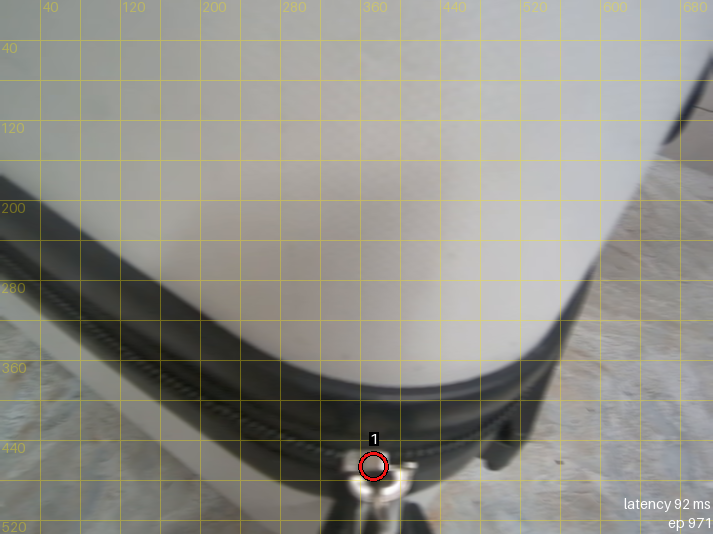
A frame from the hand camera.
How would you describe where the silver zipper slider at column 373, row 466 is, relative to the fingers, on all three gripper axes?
right by 0.0 cm, up by 1.7 cm, back by 0.1 cm
